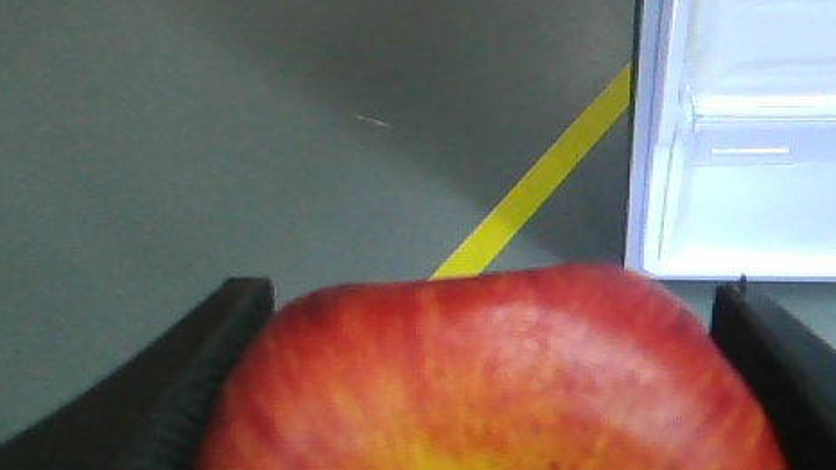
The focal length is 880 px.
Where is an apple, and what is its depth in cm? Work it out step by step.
Position in the image: (544, 426)
Opposite edges: (210, 423), (766, 423)
Size in the image = 766 - 210 = 556 px
Actual size ~ 5.7 cm
Depth = focal length * actual size / size in the image = 880 * 5.7 / 556 = 9.0 cm
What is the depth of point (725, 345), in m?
0.110
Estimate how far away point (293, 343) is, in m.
0.094
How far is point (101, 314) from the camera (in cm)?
131.0
